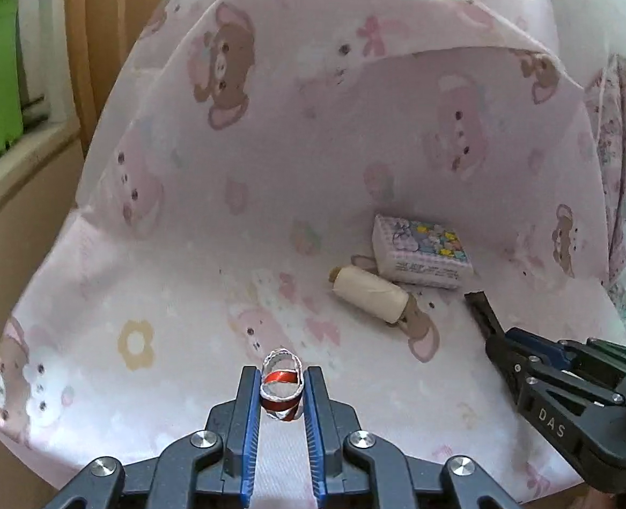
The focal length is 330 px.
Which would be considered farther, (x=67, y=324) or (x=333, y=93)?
(x=333, y=93)

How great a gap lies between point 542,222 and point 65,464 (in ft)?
1.461

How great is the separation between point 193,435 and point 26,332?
0.513ft

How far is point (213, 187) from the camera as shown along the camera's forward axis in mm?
243

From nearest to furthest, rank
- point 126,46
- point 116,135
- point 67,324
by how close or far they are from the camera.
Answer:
point 67,324, point 116,135, point 126,46

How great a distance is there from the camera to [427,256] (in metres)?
0.230

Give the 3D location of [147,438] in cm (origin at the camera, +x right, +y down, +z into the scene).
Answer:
(-8.2, 9.1, 13.1)

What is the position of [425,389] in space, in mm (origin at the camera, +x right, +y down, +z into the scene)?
(70, 79, 180)

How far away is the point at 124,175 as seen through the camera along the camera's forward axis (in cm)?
20.4

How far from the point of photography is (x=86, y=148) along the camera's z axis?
1.541 feet

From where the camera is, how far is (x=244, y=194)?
253 millimetres

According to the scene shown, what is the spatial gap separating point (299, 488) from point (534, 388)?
0.127 metres

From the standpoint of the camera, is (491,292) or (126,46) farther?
(126,46)

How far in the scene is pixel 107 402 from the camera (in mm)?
139

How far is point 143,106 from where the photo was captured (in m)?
0.196

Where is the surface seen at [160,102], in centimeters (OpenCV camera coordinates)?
(-10.4, -11.1, 19.9)

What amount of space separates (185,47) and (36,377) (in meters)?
0.241

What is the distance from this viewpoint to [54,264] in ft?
0.548

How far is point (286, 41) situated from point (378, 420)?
24.8 cm

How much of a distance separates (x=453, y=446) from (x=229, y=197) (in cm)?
23.2

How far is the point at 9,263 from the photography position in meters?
0.295

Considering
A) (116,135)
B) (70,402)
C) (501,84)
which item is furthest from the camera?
(116,135)

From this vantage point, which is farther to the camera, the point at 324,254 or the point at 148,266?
the point at 324,254
